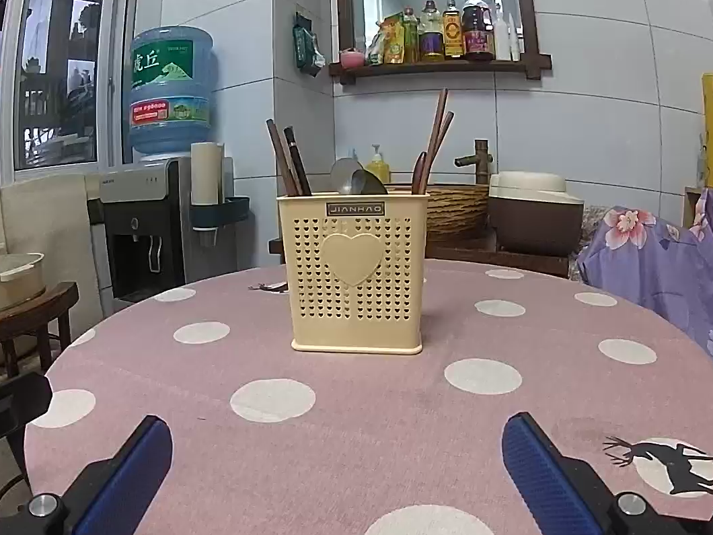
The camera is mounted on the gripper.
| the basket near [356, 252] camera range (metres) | 0.38 |
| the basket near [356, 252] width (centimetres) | 13 |
